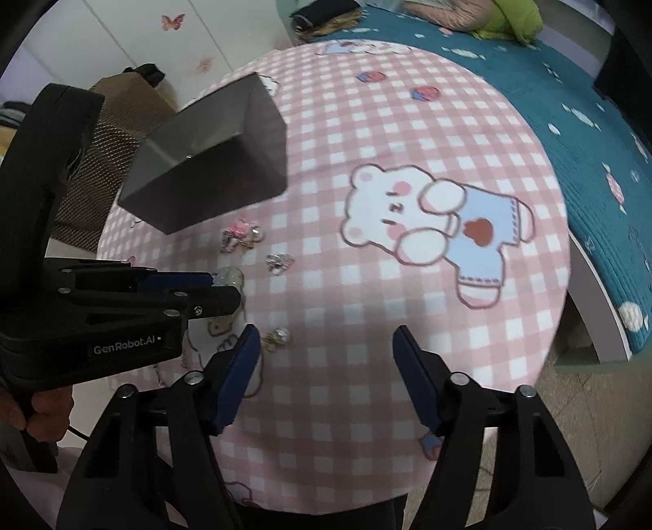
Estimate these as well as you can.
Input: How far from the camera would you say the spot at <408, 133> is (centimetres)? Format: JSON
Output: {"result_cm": 17.6}
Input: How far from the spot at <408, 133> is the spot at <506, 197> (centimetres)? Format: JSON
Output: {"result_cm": 9.2}
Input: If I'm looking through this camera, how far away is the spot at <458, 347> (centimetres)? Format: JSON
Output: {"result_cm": 12.2}
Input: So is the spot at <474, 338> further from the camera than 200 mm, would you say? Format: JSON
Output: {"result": false}
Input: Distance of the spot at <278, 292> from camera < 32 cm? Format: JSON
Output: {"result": true}
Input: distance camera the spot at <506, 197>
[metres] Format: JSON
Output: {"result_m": 0.137}
